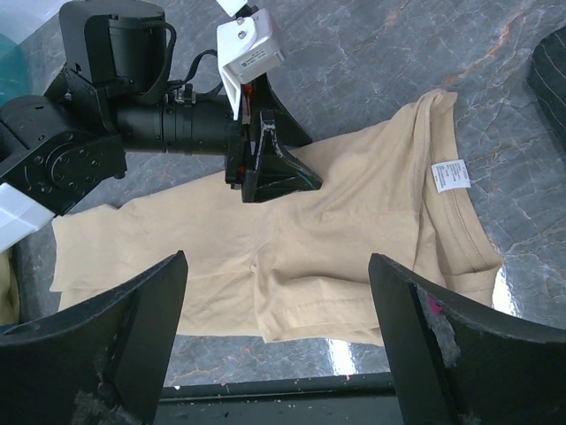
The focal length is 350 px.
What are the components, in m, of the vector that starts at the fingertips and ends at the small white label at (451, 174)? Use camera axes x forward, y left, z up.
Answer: (0.183, -0.166, 0.058)
